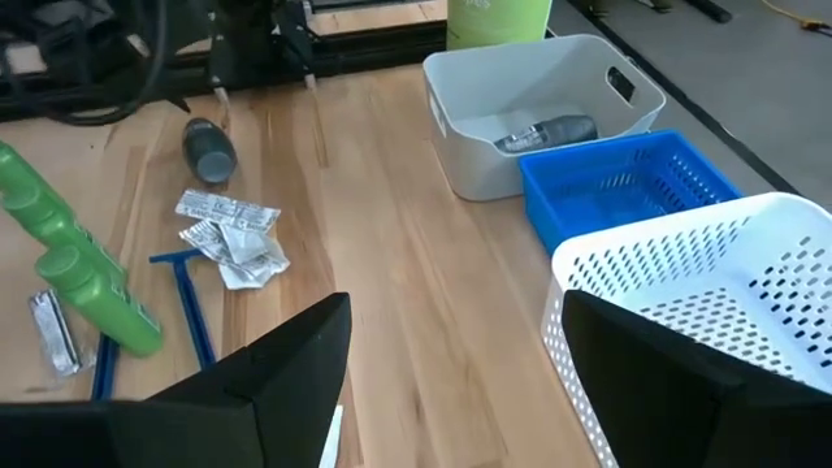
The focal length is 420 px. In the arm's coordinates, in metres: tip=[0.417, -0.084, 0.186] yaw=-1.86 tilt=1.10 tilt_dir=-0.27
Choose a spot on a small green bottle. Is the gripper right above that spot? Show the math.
Small green bottle: at (87, 290)
Where the gripper would land: below the picture
Gap right in the picture ≈ -0.212 m
Gap up in the picture ≈ 0.080 m
Picture right, in the arm's axes = (cos(yaw), sin(yaw)) = (cos(-1.86), sin(-1.86)) = (-0.285, -0.958)
Picture up, in the arm's axes = (-sin(yaw), cos(yaw)) = (0.958, -0.285)
Move = gap right × picture right + gap up × picture up = -0.212 × (-0.285, -0.958) + 0.080 × (0.958, -0.285) = (0.137, 0.180) m
Target = tip + move = (0.417, -0.084) + (0.137, 0.180) = (0.554, 0.096) m
Length of the move = √(0.137² + 0.180²) = 0.226 m
Lined up (within 0.02 m)? 0.226 ≥ 0.02, so no
